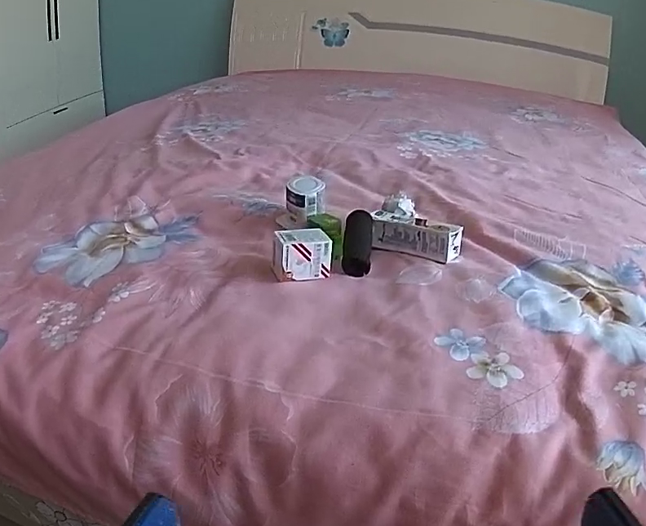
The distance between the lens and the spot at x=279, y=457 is 367 mm.
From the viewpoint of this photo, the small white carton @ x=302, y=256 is 541 mm away.
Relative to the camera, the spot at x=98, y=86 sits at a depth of 2692 mm.
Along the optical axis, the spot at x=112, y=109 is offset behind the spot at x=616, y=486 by 2505 mm.
